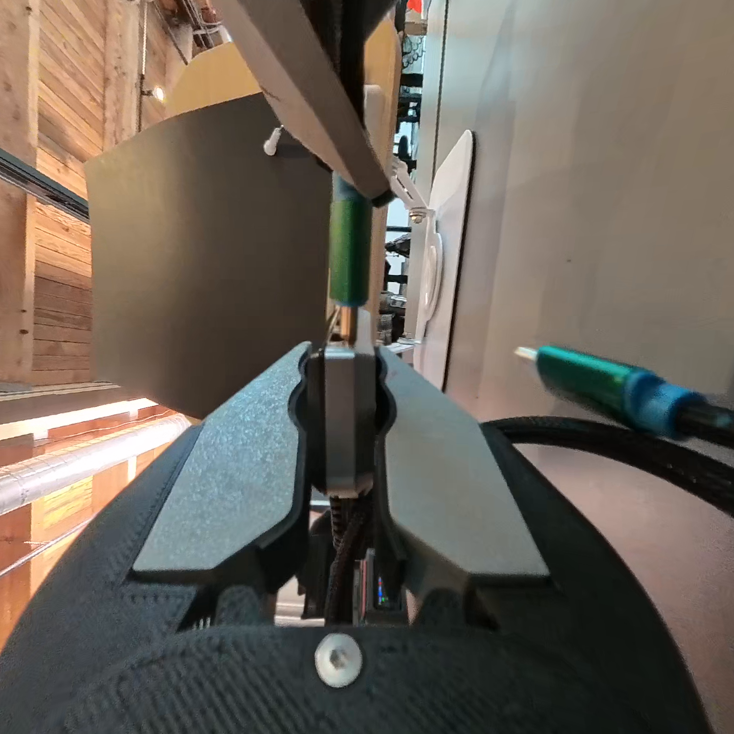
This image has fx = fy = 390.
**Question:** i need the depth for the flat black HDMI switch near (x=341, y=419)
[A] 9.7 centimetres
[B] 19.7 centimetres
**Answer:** [A] 9.7 centimetres

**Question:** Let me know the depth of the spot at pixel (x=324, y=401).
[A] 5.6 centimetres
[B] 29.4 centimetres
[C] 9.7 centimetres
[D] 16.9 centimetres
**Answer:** [C] 9.7 centimetres

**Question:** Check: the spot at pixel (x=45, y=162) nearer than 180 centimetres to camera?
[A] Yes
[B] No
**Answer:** [B] No

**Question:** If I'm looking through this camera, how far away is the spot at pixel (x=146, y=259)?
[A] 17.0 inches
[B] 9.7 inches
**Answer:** [A] 17.0 inches

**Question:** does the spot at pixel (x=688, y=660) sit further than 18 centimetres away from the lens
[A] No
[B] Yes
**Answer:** [A] No

